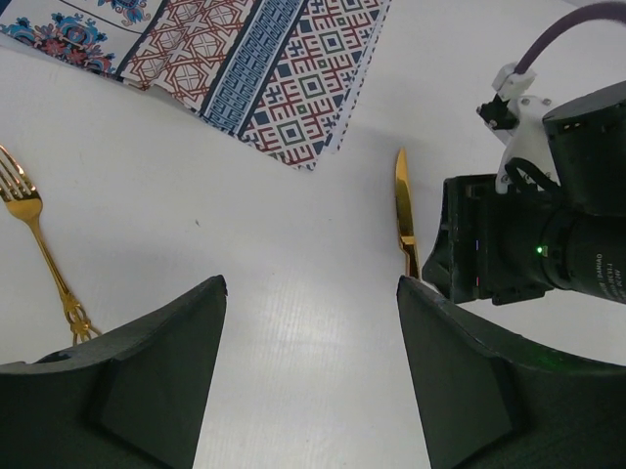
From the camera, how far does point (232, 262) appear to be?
0.375 metres

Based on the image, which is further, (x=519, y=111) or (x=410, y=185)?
(x=410, y=185)

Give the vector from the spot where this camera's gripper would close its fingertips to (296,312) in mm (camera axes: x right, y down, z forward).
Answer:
(-17, 54, 235)

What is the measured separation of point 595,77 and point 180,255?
0.605 m

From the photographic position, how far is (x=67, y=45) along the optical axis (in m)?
0.360

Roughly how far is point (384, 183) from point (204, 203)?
0.196 meters

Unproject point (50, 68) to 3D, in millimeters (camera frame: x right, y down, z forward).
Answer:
(-249, -161, 356)

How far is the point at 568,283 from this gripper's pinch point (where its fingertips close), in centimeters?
17.7

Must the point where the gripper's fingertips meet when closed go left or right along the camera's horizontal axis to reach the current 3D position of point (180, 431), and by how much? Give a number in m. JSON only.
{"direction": "left", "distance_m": 0.034}

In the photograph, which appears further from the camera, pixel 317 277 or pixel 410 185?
pixel 410 185

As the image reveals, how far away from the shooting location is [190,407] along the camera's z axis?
0.356 ft

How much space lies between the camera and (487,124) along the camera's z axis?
0.282 metres

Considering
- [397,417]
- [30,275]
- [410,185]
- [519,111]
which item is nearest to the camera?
[519,111]

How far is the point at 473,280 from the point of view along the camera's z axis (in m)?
0.298

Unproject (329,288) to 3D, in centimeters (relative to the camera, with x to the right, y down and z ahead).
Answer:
(1.4, 5.0, 39.7)

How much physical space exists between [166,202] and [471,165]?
35.0 centimetres

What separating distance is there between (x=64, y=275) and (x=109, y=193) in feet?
0.269

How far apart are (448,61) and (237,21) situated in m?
0.263

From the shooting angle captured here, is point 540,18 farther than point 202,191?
Yes

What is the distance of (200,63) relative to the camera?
36.5 centimetres

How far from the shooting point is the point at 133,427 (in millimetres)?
76

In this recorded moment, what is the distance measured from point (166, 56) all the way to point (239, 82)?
2.81 inches

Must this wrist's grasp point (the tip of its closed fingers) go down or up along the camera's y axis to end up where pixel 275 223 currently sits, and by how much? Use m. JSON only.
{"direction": "up", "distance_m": 0.035}

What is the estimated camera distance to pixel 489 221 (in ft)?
0.897

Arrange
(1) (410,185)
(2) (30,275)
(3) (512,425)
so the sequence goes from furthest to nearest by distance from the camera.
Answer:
(1) (410,185) > (2) (30,275) > (3) (512,425)

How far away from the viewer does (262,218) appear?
1.277 feet

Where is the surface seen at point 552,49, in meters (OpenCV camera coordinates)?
(0.328, -0.265, 0.525)
